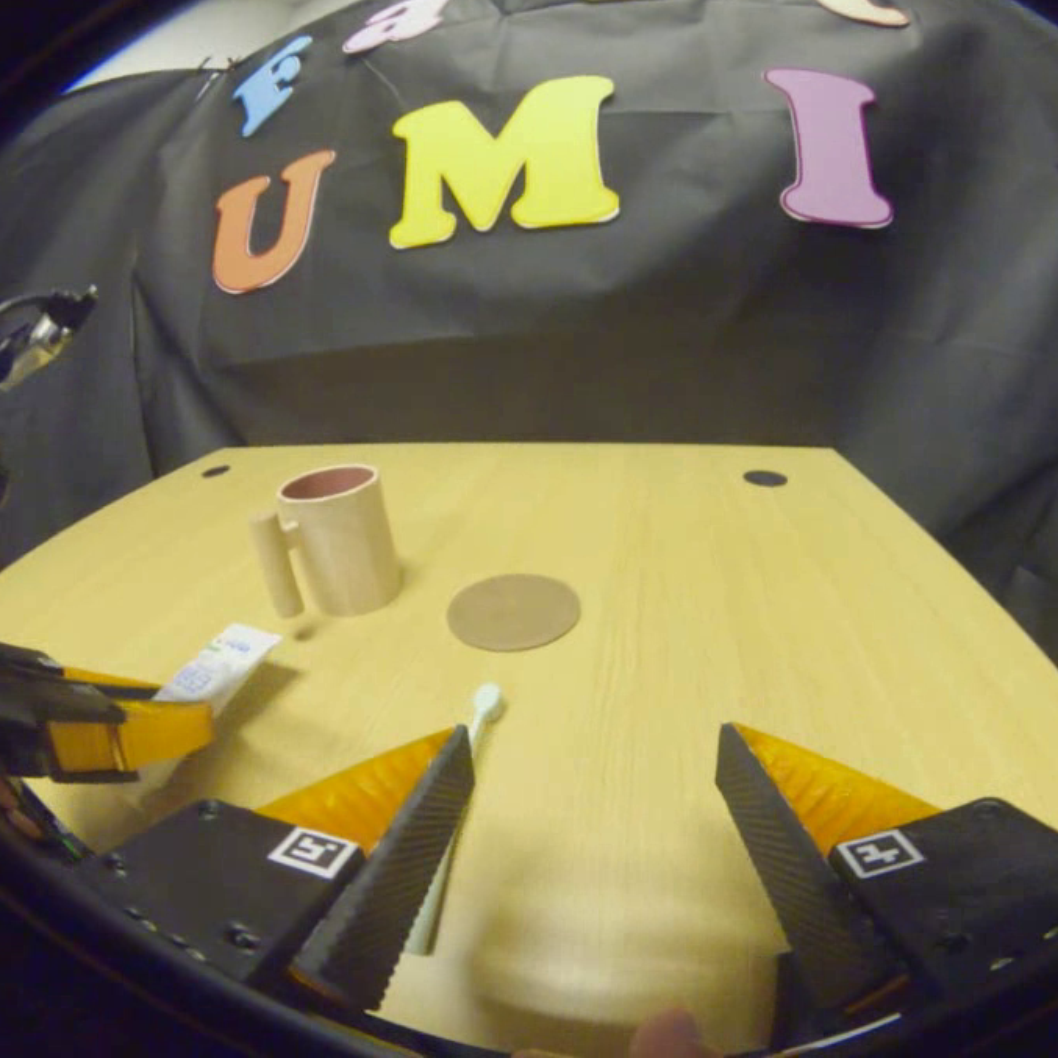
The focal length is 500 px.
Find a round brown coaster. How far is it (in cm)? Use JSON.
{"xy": [511, 610], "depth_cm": 35.5}
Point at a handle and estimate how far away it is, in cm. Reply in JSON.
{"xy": [275, 536], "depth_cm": 28.3}
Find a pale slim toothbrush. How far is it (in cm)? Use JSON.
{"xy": [491, 704], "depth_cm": 25.6}
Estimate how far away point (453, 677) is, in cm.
28.7
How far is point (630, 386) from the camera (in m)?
0.699
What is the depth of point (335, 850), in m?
0.062
